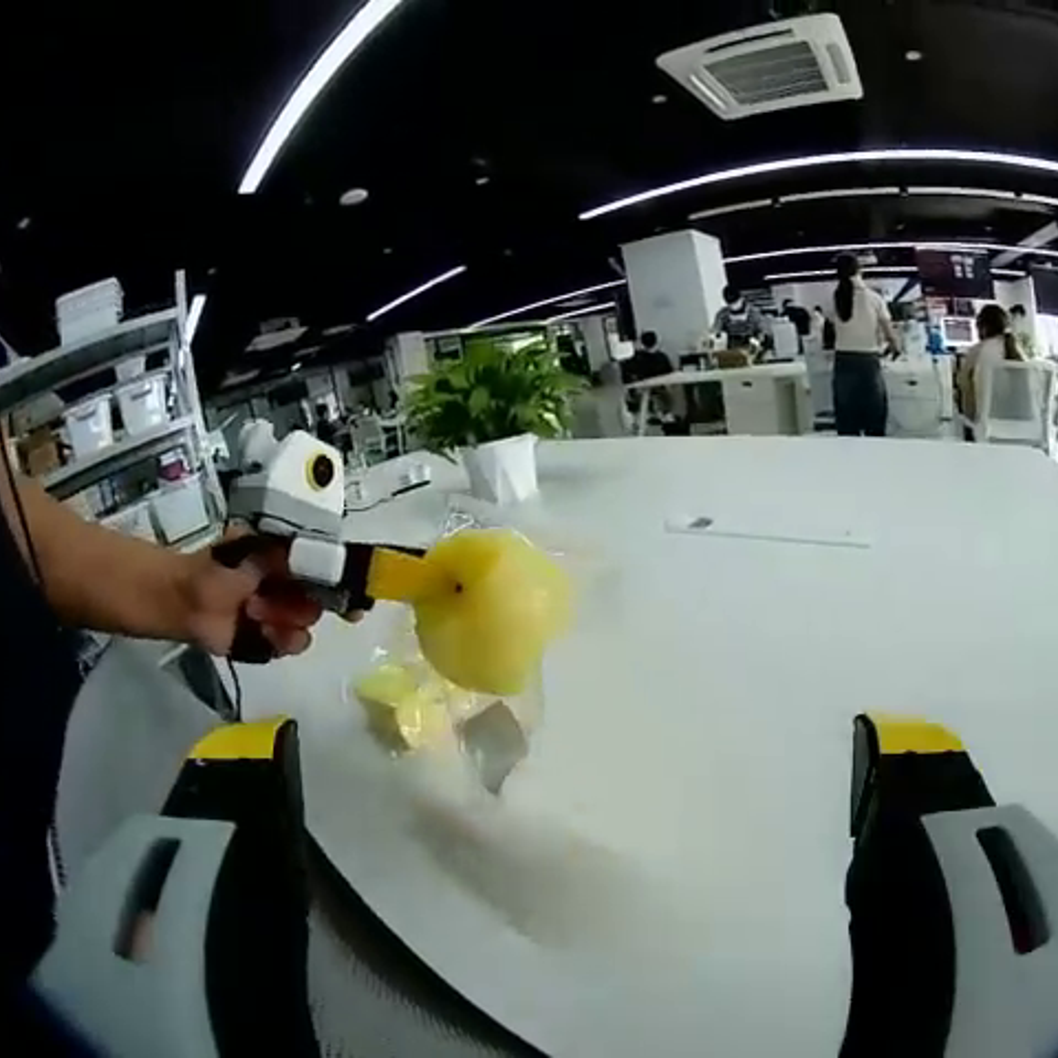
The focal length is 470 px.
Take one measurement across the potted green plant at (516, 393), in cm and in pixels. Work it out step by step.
Real size ~ 27.5 cm
Edges: (459, 453), (552, 356)
Apparent size = sqrt((552 - 459)**2 + (453 - 356)**2) = 134 px
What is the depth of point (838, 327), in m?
2.202
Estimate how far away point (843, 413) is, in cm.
235.0
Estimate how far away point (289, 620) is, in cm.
26.4
